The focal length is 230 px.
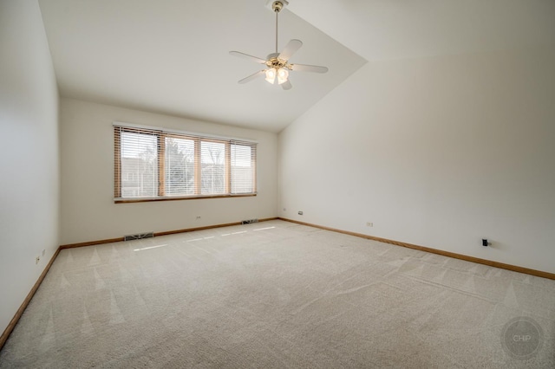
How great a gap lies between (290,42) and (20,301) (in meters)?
3.37

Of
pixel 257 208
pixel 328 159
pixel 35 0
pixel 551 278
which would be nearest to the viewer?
pixel 35 0

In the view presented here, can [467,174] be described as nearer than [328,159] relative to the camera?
Yes

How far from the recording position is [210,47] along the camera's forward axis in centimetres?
338

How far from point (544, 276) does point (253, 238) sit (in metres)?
4.18

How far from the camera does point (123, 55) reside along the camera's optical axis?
128 inches

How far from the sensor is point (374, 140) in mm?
4586

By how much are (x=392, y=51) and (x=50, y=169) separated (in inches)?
212

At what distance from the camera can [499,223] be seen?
128 inches

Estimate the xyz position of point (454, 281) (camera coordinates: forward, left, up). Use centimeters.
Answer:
(279, -211, -115)

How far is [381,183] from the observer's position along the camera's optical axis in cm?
450

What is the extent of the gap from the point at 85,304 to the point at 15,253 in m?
0.72

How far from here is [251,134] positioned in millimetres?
6328

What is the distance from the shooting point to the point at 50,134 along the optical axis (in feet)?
10.4

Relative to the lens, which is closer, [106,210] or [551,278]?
[551,278]

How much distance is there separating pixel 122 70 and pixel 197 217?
311cm

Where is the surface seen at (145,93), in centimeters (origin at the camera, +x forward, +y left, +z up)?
(410, 231, 160)

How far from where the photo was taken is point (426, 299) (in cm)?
235

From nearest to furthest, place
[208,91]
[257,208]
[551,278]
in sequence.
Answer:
[551,278] < [208,91] < [257,208]

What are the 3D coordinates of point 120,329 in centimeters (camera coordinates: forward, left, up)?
(184, 123, -114)

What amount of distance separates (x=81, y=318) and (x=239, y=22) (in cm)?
363

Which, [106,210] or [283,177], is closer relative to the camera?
[106,210]

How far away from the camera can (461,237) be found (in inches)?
141
